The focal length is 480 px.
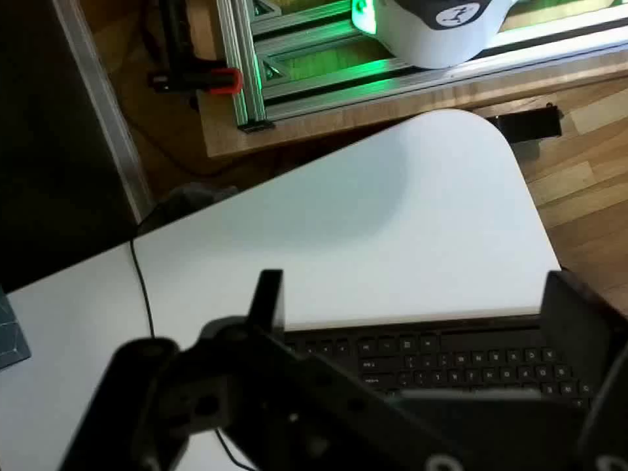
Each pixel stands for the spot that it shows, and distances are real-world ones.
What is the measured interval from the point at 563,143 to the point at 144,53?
115.8cm

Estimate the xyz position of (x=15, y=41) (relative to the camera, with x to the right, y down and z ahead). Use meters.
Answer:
(-0.658, -0.428, 1.067)

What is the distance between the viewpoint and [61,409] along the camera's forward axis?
672 mm

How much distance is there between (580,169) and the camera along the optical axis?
1194 millimetres

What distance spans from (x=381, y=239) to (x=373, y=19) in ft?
0.82

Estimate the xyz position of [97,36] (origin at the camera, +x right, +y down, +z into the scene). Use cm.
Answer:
(-62.6, -57.8, 140.1)

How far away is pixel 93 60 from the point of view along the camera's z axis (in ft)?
4.38

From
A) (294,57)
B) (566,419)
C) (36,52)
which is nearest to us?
(566,419)

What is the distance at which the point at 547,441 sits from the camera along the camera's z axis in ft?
0.28

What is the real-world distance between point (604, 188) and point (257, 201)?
98.5 centimetres

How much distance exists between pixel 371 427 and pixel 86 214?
3.790 feet

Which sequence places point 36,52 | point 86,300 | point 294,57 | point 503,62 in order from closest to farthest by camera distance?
point 503,62 < point 294,57 < point 86,300 < point 36,52

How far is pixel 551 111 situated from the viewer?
1.10 meters

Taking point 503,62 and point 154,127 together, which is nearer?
point 503,62

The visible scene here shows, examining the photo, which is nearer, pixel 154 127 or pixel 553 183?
pixel 553 183

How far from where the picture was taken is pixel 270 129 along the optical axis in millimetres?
600

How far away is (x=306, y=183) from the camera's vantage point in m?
0.59

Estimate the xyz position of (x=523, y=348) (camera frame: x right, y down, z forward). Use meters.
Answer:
(0.233, 0.126, 0.532)

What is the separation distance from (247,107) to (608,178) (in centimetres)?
100.8

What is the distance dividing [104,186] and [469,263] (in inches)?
38.71

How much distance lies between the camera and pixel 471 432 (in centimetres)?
8.6

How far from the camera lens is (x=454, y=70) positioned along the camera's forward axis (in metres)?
0.54

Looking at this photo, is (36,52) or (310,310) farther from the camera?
(36,52)
